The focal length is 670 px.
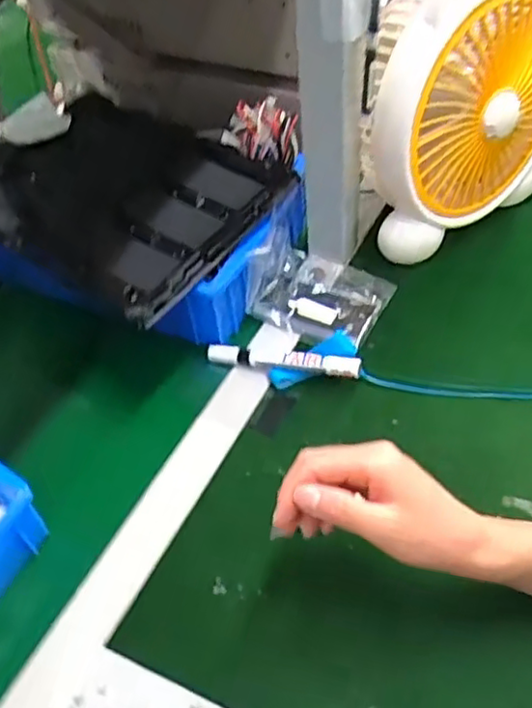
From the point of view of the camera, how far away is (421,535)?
0.379 m

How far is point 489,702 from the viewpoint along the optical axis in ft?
1.319

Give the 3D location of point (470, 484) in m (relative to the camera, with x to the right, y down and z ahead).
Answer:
(0.168, 0.107, 0.531)

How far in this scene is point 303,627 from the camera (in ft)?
1.449

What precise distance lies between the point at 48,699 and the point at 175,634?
0.096 m

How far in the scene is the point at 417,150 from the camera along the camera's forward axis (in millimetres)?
600

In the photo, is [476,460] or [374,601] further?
[476,460]

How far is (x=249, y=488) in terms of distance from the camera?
1.752 ft

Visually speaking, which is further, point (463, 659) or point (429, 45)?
point (429, 45)

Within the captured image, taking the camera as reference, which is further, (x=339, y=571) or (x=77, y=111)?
(x=77, y=111)

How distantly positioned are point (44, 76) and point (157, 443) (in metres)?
0.468

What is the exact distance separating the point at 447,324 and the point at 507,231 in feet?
0.407

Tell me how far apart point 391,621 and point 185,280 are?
1.030 ft

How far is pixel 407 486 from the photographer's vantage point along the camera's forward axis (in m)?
0.387

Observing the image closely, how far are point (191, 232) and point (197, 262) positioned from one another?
69 mm

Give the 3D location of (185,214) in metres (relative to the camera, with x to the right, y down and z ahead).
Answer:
(-0.072, -0.124, 0.625)

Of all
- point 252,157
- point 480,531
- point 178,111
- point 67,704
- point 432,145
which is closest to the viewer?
point 480,531

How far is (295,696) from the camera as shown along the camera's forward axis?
417 millimetres

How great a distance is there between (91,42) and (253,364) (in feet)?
1.426

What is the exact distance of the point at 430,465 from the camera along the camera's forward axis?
1.796 feet

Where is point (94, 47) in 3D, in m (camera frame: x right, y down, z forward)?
(-0.190, -0.336, 0.793)

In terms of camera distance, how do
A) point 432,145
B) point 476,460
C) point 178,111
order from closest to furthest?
point 476,460, point 432,145, point 178,111

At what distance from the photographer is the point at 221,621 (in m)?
0.454
